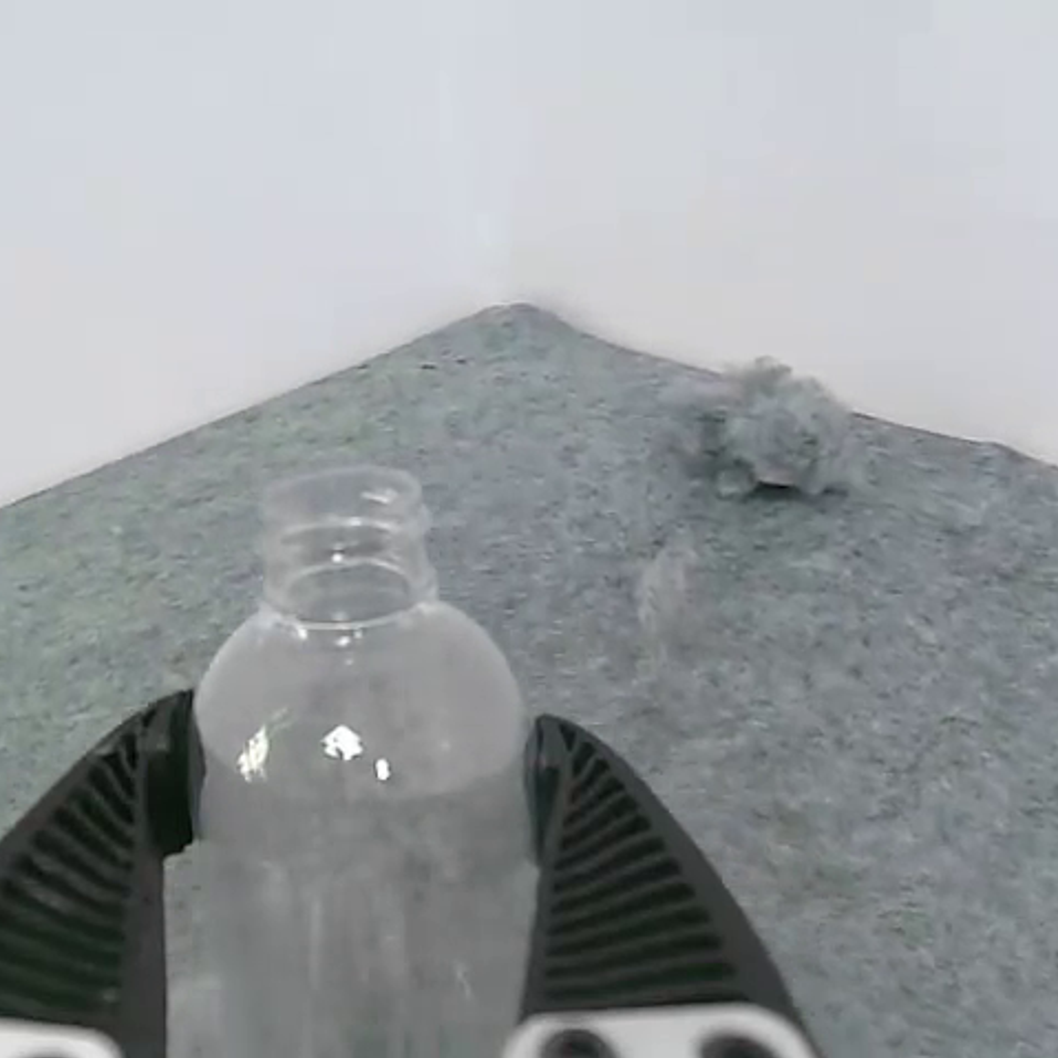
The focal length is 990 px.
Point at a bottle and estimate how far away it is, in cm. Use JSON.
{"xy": [361, 718], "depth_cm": 12.1}
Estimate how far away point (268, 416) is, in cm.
51.4
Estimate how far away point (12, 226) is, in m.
0.429
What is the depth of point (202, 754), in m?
0.122
